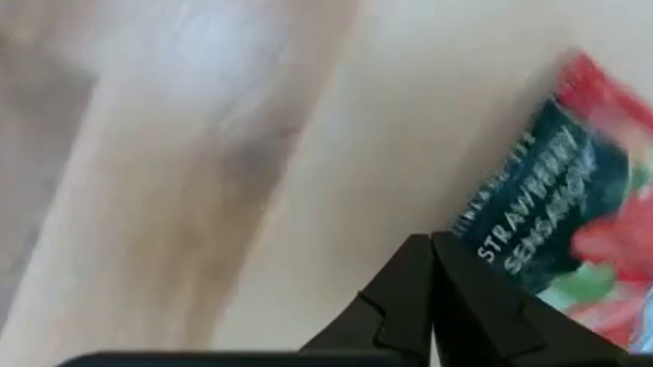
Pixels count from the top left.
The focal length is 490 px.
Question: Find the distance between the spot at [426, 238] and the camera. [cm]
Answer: Approximately 10.1cm

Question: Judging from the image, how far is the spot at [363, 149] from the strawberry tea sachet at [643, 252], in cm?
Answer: Approximately 6.8cm

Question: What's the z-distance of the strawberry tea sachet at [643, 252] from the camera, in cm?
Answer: Approximately 10.4cm

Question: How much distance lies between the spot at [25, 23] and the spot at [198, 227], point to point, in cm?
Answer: Approximately 5.4cm

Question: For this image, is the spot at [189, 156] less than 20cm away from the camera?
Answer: Yep

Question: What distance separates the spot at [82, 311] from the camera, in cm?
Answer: Approximately 11.8cm

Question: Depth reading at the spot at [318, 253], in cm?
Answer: Approximately 11.3cm

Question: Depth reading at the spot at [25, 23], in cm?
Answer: Approximately 10.7cm

